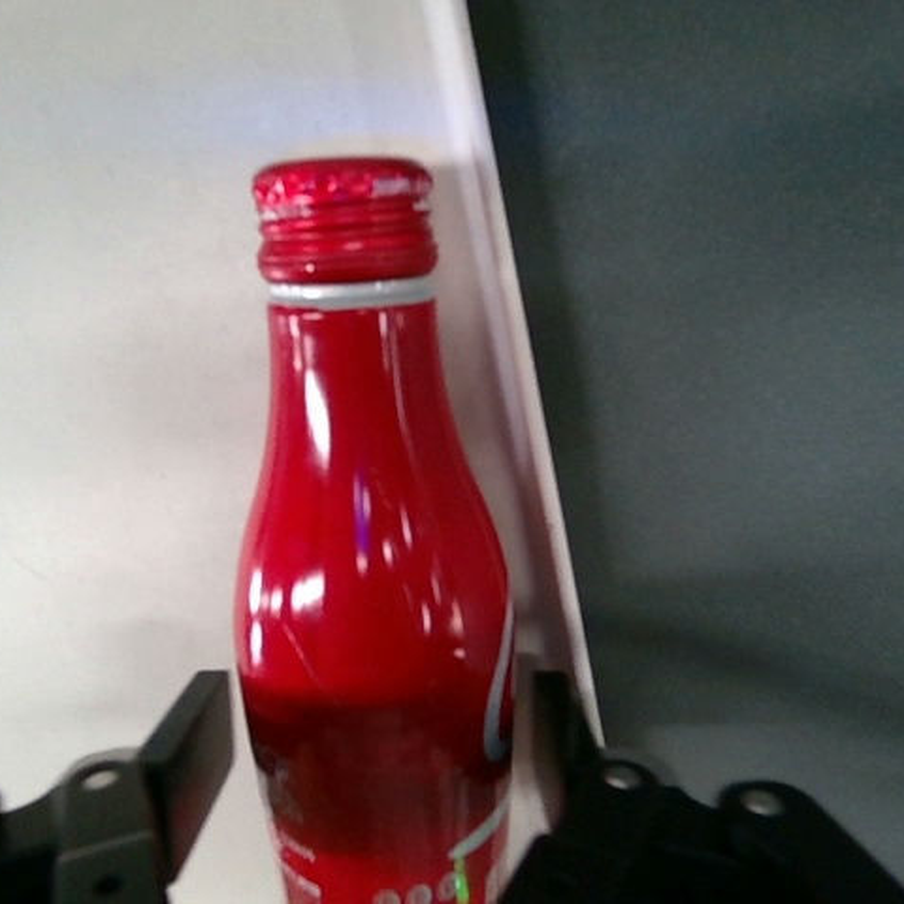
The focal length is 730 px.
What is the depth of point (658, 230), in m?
0.134
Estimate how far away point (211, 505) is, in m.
0.174
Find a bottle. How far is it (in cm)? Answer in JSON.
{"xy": [371, 603], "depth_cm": 12.0}
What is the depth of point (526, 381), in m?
0.149
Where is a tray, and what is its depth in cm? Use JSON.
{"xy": [32, 377], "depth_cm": 17.6}
